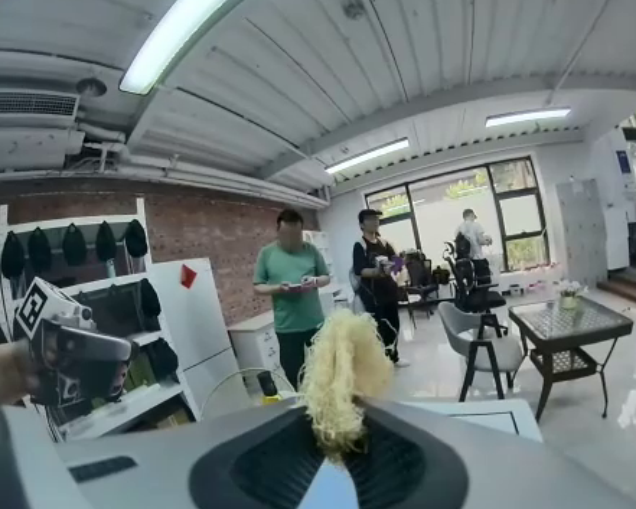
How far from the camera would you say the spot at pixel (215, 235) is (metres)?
2.71
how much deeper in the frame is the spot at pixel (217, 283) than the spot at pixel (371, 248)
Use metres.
0.57
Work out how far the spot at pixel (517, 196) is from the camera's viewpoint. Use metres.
3.21
